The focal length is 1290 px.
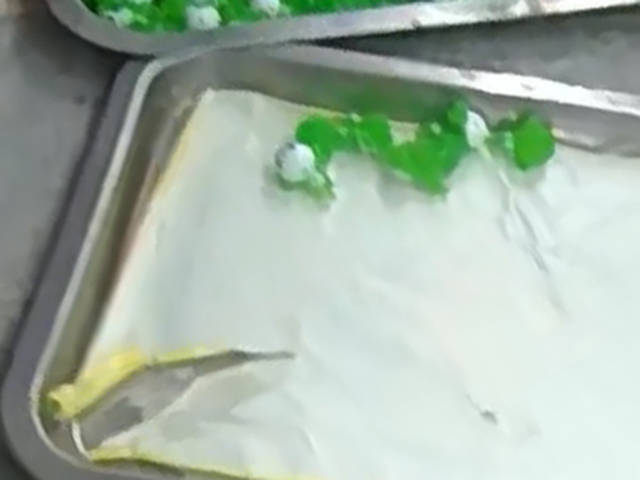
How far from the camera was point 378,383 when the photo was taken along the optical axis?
43.0 centimetres

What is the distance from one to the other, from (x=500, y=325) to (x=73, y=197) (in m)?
0.157

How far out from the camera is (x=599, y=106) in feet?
1.651

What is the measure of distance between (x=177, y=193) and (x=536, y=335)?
0.142 meters

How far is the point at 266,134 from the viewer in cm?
50.1

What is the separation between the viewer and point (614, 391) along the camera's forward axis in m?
0.440

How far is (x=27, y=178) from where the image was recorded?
18.64 inches

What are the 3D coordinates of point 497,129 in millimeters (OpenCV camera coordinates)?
(68, -43, 496)

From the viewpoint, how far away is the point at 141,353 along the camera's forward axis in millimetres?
426

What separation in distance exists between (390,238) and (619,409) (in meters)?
0.101

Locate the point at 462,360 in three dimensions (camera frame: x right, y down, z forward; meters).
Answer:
(0.049, 0.041, 0.439)

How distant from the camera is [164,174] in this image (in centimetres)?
48.3

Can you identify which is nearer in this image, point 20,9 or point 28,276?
point 28,276

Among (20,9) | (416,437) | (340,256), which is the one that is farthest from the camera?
(20,9)

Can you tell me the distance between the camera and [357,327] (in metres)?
0.446

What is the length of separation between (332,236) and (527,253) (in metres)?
0.073

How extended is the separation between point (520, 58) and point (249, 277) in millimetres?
166

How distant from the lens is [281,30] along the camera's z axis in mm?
518

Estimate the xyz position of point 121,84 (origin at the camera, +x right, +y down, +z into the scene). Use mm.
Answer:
(-77, -60, 499)

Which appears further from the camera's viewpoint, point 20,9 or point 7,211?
point 20,9

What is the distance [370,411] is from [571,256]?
108 mm

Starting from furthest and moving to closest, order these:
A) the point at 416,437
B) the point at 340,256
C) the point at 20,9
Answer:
the point at 20,9 > the point at 340,256 > the point at 416,437
